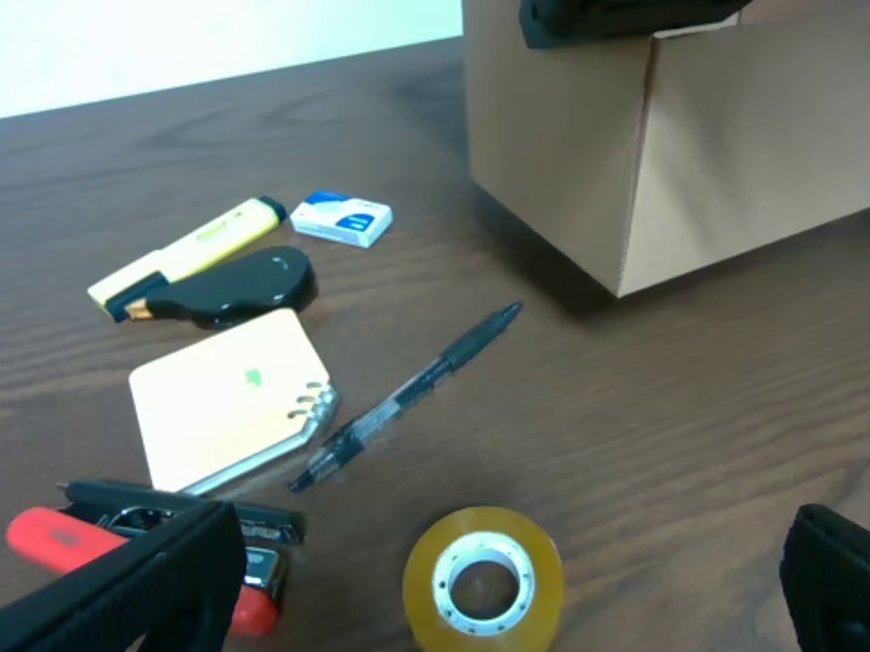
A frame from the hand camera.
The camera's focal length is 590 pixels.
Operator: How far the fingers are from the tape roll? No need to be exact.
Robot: Looks like 13 cm.
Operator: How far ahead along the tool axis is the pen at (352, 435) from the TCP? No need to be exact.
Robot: That'd be 14 cm.
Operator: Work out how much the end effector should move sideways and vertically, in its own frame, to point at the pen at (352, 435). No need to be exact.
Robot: Move 7 cm left and 8 cm down.
